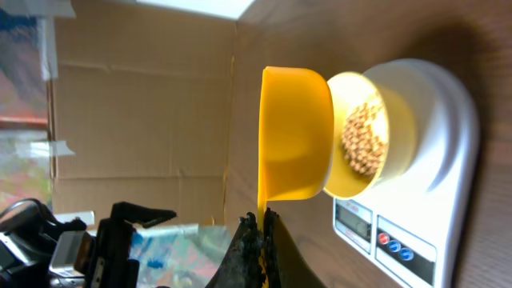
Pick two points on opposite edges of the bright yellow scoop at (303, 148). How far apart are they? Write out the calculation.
True size: about 2.9 cm
Opposite edges: (259, 147), (332, 149)
Size in pixels = sqrt((332 - 259)^2 + (149 - 147)^2) = 73 px
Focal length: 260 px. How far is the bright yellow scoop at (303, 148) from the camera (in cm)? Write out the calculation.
Depth = focal length * true size / size in pixels = 260 * 2.9 / 73 = 10.3 cm
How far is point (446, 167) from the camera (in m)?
0.207
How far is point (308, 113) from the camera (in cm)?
10.2
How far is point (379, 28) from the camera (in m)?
0.315
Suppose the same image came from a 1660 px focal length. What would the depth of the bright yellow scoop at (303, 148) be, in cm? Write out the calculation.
Depth = focal length * true size / size in pixels = 1660 * 2.9 / 73 = 65.9 cm
